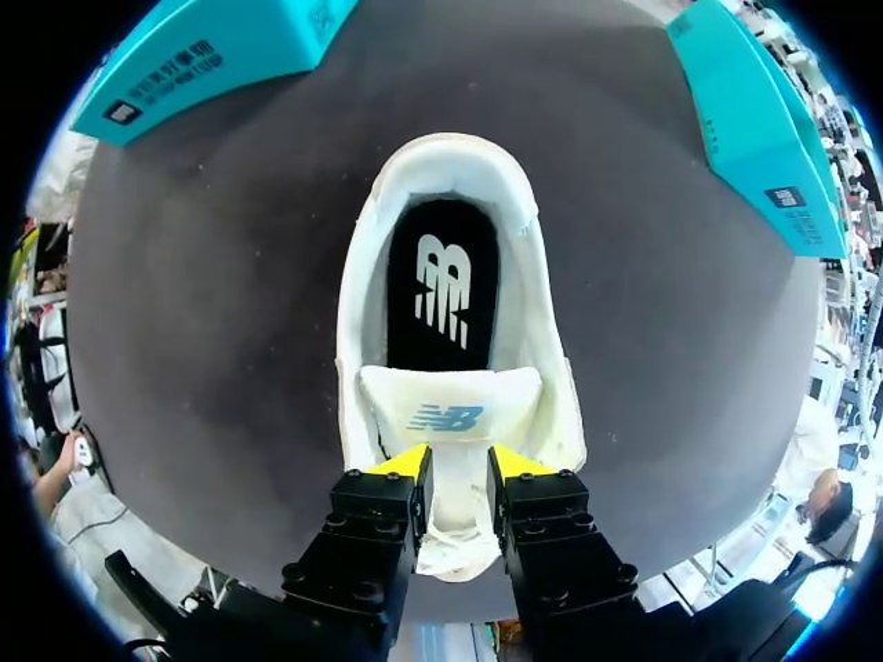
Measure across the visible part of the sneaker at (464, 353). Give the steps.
Physical span: about 8.6 cm
Edges: (340, 380), (558, 334)
Span in the image = sqrt((558 - 340)^2 + (380 - 334)^2) = 223 px
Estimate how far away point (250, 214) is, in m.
0.16
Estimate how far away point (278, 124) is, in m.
0.15
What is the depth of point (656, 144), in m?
0.18
